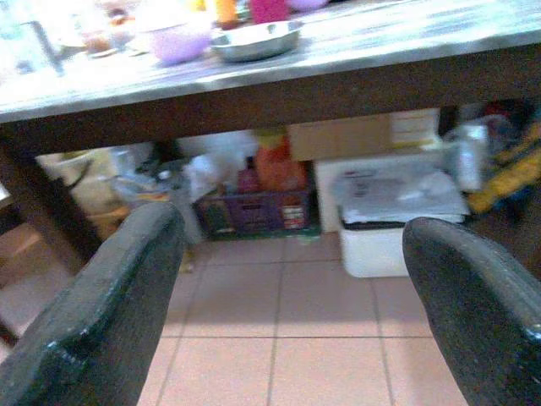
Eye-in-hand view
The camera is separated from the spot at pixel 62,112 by 53 cm.
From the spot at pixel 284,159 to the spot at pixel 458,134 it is 52 cm.
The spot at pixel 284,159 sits 110 cm from the camera.
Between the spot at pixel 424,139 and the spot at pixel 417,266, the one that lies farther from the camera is the spot at pixel 424,139.
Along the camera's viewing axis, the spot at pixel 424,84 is 48 cm out.
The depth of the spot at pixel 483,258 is 7 cm.
